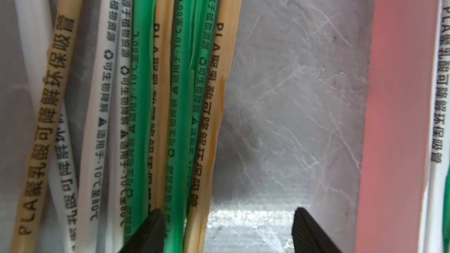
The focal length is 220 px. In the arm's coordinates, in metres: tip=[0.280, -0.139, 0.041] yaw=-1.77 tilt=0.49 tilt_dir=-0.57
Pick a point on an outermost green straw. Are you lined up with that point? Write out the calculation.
Outermost green straw: at (198, 64)
Going straight down, the gripper lands at: (222, 192)
Offset right in the image ≈ -0.012 m
Offset up in the image ≈ 0.066 m
Image right, in the arm's axes = (cos(yaw), sin(yaw)) = (cos(-1.77), sin(-1.77)) = (-0.198, -0.980)
Image up, in the arm's axes = (-sin(yaw), cos(yaw)) = (0.980, -0.198)
Move = offset right × image right + offset up × image up = -0.012 × (-0.198, -0.980) + 0.066 × (0.980, -0.198) = (0.067, -0.001) m
Goal = tip + move = (0.280, -0.139) + (0.067, -0.001) = (0.347, -0.140) m
Length of the move = √(0.067² + (-0.001)²) = 0.067 m
Lined up (within 0.02 m)? 0.067 ≥ 0.02, so no
